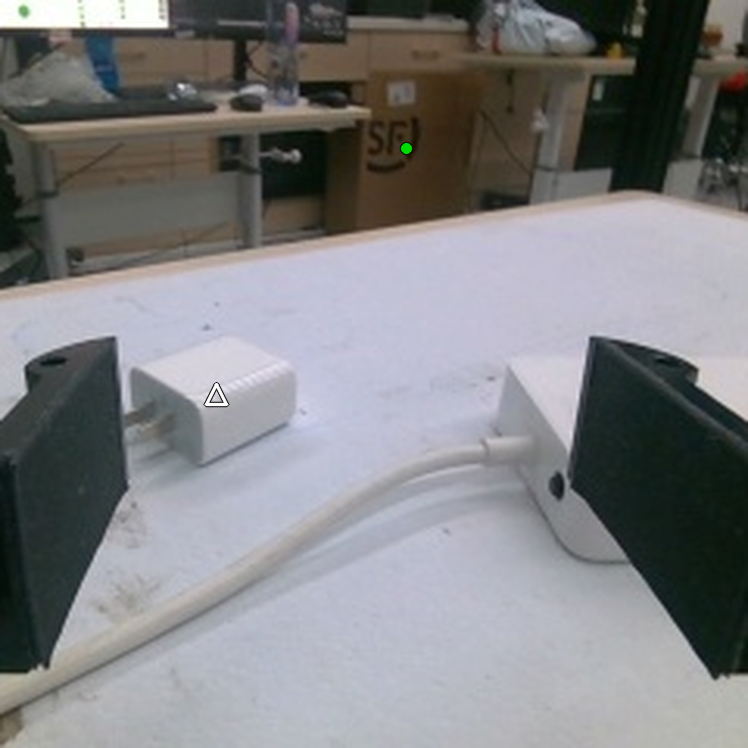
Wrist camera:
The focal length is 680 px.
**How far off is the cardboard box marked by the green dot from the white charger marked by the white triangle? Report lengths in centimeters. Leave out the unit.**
260

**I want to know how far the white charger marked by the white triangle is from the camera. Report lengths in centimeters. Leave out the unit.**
25

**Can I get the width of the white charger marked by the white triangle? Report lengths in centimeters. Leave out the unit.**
6

